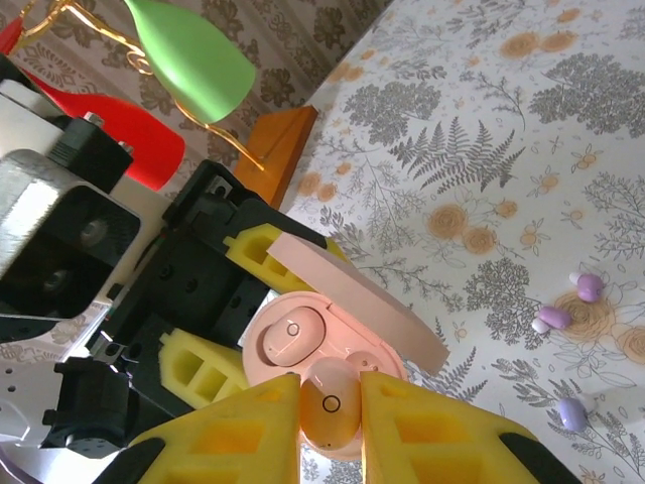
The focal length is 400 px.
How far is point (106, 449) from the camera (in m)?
0.392
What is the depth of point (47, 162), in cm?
10.6
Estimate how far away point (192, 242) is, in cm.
16.5
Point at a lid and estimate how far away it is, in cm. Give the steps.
Position in the image: (335, 277)
Edge pixels: (279, 237), (445, 361)
Span in pixels = sqrt((445 - 279)^2 + (361 - 237)^2) = 207 px
Physical span: about 5.5 cm
Distance from the camera = focal length * physical span / span in pixels = 400 * 5.5 / 207 = 10.6 cm
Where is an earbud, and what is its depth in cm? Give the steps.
Position in the image: (294, 337)
Edge pixels: (267, 358), (320, 315)
Span in pixels = sqrt((320 - 267)^2 + (358 - 315)^2) = 68 px
Physical span: about 2.2 cm
Distance from the camera = focal length * physical span / span in pixels = 400 * 2.2 / 68 = 12.9 cm
